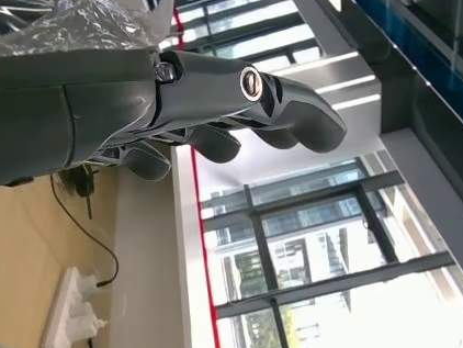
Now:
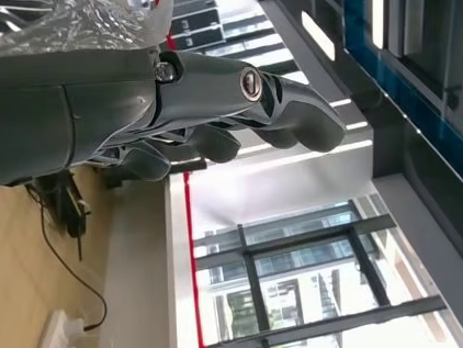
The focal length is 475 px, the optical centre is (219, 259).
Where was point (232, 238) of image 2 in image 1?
[238, 199]
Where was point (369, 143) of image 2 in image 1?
[376, 97]
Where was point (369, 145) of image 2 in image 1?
[376, 99]
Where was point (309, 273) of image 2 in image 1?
[317, 233]
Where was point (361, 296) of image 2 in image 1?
[369, 256]
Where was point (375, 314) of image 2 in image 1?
[383, 271]
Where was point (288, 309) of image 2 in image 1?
[295, 269]
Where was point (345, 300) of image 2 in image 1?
[352, 259]
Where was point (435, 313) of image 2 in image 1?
[442, 269]
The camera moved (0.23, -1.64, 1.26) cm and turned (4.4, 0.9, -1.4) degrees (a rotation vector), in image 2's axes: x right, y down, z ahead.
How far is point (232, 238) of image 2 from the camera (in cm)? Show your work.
Match in image 1: (238, 199)
Lens distortion: small
With the camera's turn undone = (238, 199) rotated by (-4.4, -0.9, 1.4) degrees = (231, 236)
Parallax in y = 236 − 238 = -2 px, too small to triangulate
Estimated depth ≈ 478.4 cm
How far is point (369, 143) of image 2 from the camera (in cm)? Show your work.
Match in image 1: (376, 97)
Lens distortion: small
With the camera's turn undone = (376, 97) rotated by (-4.4, -0.9, 1.4) degrees = (368, 141)
Parallax in y = 141 − 143 = -2 px, too small to triangulate
Estimated depth ≈ 391.6 cm
